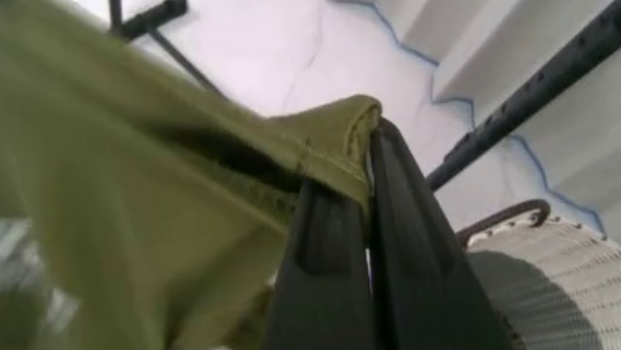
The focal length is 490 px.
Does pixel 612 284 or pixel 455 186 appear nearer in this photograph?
pixel 612 284

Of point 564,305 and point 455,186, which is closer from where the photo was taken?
point 564,305

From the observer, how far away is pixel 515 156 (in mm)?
1320

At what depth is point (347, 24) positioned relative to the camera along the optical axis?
1.360 metres

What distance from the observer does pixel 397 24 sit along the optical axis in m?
1.352

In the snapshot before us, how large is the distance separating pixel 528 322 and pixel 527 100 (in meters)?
0.526

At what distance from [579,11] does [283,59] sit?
0.687 m

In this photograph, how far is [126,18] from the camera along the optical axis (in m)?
1.152

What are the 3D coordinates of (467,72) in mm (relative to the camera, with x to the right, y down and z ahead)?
(399, -261, 1211)

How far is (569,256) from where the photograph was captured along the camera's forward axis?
0.743 m

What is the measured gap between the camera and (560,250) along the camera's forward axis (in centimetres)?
73.9

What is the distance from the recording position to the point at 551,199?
1286 millimetres

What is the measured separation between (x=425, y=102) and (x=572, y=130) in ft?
1.210

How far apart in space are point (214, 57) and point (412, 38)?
551 mm

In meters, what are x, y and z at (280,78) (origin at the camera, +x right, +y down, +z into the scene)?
(-0.075, -0.245, 1.211)

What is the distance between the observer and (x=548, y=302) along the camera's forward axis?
0.834m

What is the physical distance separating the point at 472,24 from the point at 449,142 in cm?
30.8

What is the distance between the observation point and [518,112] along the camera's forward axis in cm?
54.0

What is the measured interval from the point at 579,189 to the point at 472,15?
52.4 cm

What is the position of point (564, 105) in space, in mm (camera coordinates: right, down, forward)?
(610, -168, 1143)
